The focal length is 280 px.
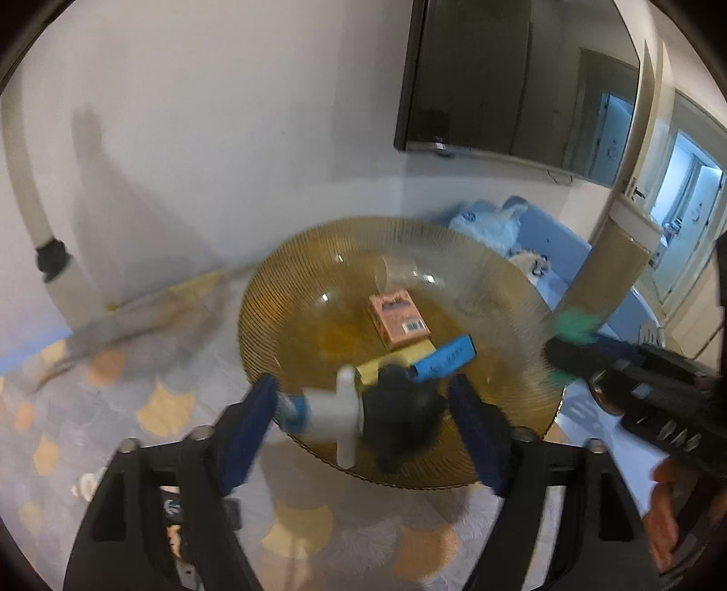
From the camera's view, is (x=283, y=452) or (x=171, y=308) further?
(x=171, y=308)

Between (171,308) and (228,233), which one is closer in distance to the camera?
(171,308)

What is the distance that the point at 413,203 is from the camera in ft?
1.362

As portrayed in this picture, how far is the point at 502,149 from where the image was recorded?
27.2 cm

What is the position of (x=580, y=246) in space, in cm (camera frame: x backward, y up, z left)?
(-34.9, 9.4, -36.4)

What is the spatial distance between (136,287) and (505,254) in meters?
0.496

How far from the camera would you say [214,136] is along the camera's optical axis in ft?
0.704

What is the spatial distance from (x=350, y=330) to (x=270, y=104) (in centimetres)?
24.7

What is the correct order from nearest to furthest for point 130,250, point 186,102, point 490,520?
point 490,520 → point 186,102 → point 130,250

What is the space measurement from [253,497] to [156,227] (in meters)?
0.279

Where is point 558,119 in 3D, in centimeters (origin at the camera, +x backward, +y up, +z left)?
(-27.3, 28.0, -30.2)

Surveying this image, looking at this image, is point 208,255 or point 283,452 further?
point 208,255

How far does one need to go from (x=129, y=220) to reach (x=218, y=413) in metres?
0.222

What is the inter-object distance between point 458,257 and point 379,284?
96mm

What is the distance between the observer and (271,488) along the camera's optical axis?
162 mm

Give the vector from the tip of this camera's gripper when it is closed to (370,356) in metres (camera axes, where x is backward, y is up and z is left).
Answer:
(-0.123, -0.013, -0.009)

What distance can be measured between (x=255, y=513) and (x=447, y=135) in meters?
0.360

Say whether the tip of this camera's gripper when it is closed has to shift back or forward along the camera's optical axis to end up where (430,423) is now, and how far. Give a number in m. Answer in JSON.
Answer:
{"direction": "back", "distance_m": 0.042}

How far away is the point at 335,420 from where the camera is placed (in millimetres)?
92

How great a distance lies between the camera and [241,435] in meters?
0.072

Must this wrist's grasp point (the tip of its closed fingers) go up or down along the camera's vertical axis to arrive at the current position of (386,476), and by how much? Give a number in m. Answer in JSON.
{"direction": "down", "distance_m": 0.057}

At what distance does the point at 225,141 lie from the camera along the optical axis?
0.224 m

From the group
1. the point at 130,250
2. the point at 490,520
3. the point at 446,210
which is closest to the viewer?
the point at 490,520

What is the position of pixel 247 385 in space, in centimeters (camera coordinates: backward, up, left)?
(-21.8, -7.0, 9.6)

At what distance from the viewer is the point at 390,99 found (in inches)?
10.80

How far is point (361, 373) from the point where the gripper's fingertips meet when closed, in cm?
10.0

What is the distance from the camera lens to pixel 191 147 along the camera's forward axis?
209mm
